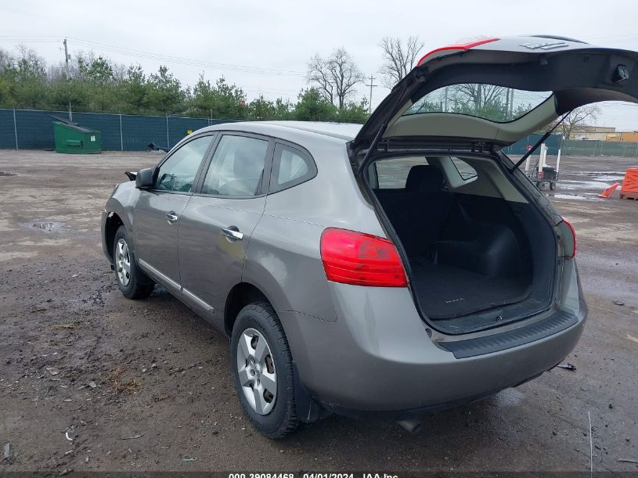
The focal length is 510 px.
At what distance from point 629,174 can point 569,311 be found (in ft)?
47.4

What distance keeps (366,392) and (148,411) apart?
156 centimetres

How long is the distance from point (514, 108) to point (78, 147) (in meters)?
29.0

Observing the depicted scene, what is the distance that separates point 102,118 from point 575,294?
1314 inches

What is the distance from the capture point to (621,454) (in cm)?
289

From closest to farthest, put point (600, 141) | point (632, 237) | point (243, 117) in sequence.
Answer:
point (632, 237) < point (243, 117) < point (600, 141)

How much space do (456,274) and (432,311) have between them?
0.87 meters

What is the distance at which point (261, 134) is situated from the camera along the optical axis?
3.39 metres

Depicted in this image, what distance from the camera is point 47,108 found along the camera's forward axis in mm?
33105

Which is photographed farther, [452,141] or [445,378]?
[452,141]

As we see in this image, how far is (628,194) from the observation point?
15.0 m

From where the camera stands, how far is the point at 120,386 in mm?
3425

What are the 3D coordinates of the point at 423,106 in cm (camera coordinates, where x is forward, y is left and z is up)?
(267, -54, 69)

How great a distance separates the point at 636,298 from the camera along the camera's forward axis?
5.68m

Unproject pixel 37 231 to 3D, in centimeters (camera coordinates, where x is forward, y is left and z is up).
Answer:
(801, 438, 11)

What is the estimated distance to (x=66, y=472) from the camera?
259 centimetres

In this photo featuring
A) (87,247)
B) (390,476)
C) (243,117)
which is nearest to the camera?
(390,476)

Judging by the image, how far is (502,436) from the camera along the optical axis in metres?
3.05

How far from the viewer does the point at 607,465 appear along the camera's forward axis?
2.79 meters

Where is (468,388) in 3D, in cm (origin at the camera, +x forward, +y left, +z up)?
(244, -71, -71)

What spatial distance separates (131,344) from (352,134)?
2.47m

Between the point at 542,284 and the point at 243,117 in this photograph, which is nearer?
the point at 542,284

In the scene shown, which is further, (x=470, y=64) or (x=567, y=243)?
(x=567, y=243)
